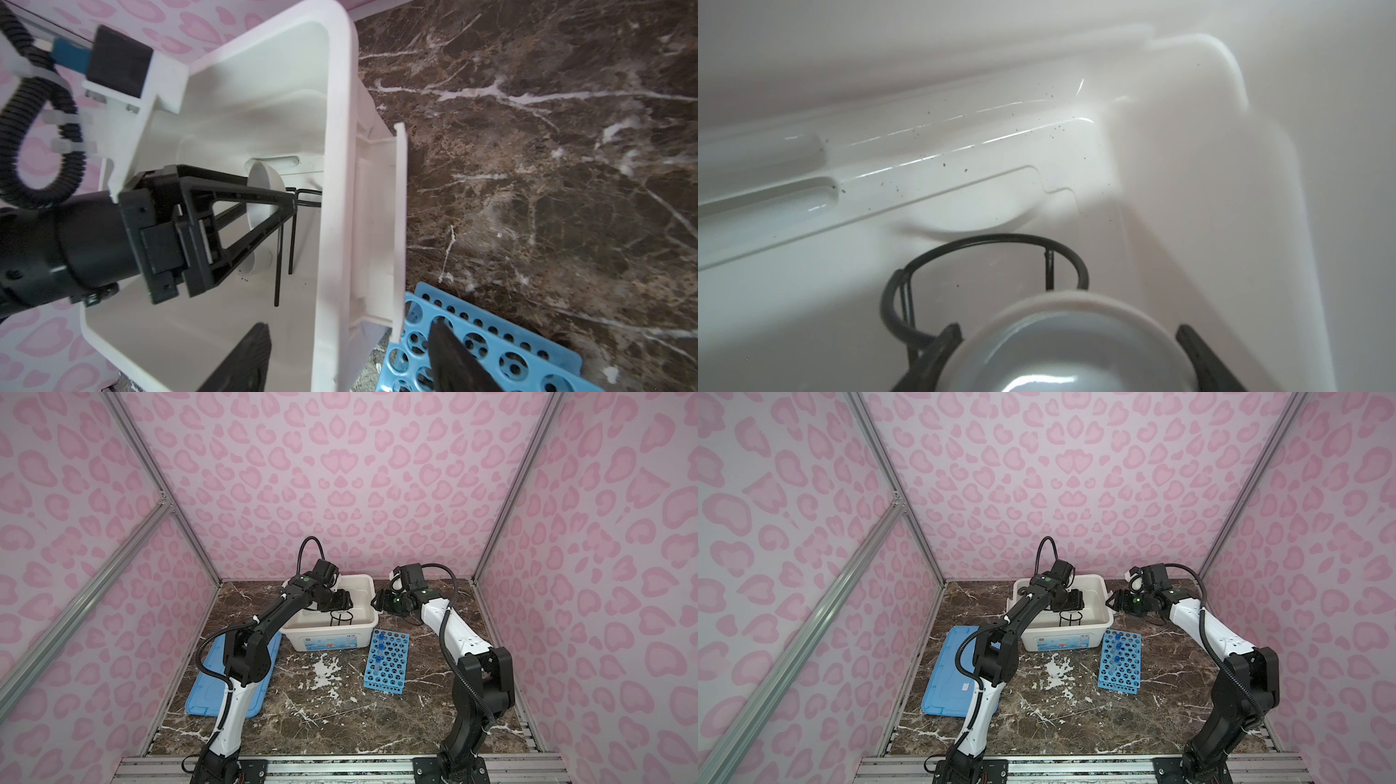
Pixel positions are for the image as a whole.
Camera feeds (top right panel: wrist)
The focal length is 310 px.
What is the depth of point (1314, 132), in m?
0.101
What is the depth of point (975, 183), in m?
0.182
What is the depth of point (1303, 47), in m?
0.094
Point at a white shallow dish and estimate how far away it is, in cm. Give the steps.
Position in the image: (1067, 372)
Edges: (945, 366), (1191, 366)
Size in pixels = 1191 − 945 = 246 px
True size ≈ 6.0 cm
Distance = focal length × true size ÷ size in pixels = 310 × 6.0 ÷ 246 = 7.6 cm
